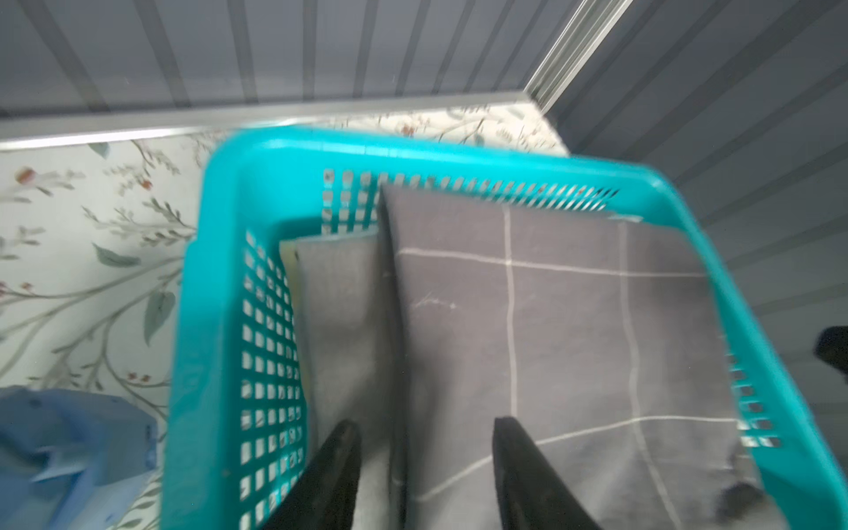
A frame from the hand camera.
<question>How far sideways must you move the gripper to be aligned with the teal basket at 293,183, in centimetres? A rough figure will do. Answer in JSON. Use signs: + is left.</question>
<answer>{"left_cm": 7}</answer>
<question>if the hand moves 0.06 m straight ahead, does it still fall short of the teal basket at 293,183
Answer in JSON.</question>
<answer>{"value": true}</answer>
